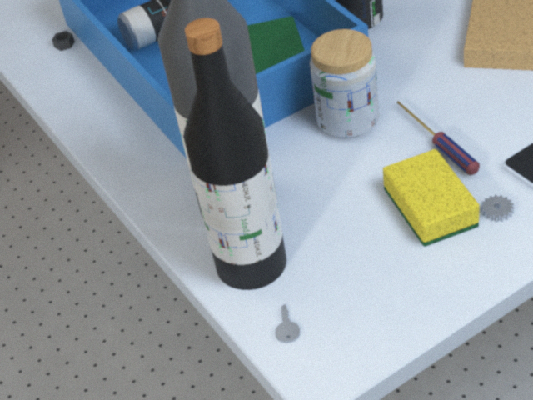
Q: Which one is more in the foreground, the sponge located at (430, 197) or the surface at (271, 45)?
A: the sponge located at (430, 197)
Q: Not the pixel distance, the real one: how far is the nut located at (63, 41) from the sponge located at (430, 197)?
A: around 0.60 metres
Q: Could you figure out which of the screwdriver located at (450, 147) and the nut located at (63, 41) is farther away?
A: the nut
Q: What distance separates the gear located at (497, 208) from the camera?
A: around 1.09 metres
